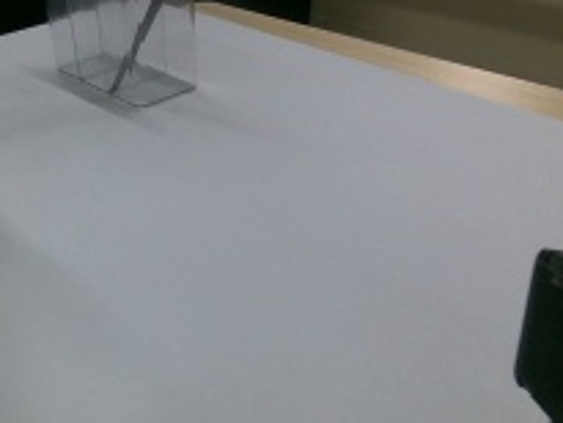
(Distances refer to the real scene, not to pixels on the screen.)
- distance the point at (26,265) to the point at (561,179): 29.2cm
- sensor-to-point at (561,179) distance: 36.1cm
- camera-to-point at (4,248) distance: 29.0cm
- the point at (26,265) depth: 27.9cm
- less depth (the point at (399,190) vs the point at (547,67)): The point at (399,190)
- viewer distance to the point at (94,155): 37.6cm
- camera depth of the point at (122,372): 22.8cm
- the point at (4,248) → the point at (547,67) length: 146.4cm
